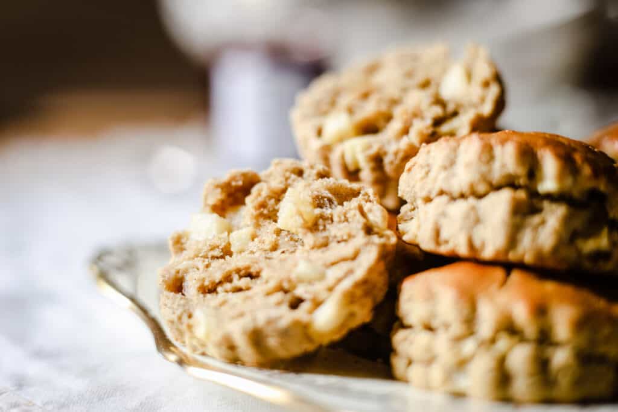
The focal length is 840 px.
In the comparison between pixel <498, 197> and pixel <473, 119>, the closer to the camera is pixel <498, 197>.
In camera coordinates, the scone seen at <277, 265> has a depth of 8.3in.
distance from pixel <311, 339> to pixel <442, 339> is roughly 1.2in
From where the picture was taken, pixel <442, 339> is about 7.4in away.
